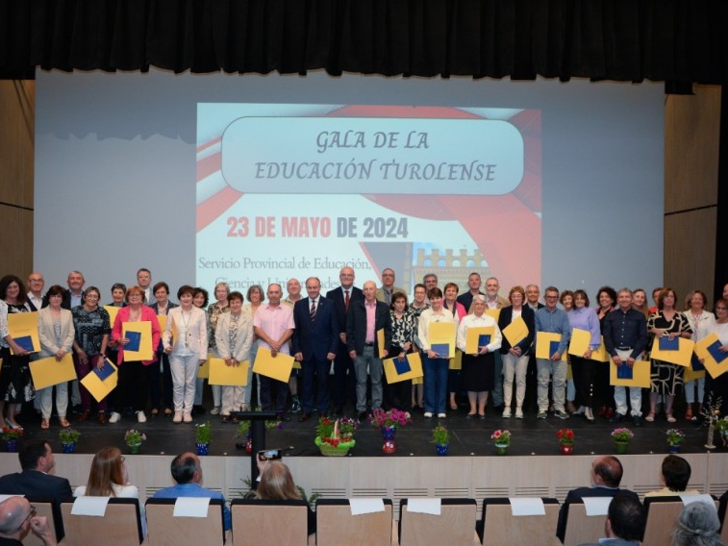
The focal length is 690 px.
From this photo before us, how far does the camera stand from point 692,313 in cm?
679

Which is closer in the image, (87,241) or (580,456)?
(580,456)

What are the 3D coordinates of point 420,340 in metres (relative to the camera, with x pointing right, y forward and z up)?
(0.54, 6.58, -0.65)

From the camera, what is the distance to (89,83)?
7.82 meters

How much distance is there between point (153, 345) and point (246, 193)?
2271mm

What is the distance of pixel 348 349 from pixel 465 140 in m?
2.93

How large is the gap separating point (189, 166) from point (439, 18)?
125 inches

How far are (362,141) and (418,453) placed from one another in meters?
3.86

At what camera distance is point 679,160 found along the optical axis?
9.32m

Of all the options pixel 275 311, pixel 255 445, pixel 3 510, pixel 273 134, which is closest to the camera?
pixel 3 510

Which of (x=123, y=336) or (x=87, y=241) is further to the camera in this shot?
(x=87, y=241)

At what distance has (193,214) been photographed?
778 cm

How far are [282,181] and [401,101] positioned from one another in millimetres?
1660

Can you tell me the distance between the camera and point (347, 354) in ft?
22.5

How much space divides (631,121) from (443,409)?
165 inches

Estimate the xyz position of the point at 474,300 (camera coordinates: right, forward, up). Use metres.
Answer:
(1.05, 6.55, -0.26)

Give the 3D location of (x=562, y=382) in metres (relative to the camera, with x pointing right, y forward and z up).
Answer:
(1.93, 6.74, -1.07)

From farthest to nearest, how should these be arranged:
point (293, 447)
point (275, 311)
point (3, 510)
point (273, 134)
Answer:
point (273, 134) > point (275, 311) > point (293, 447) > point (3, 510)

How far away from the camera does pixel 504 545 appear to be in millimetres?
3260

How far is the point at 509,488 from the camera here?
505 centimetres

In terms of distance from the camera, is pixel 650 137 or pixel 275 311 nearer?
pixel 275 311

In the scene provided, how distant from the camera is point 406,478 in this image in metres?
4.95

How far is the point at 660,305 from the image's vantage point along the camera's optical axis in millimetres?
6732
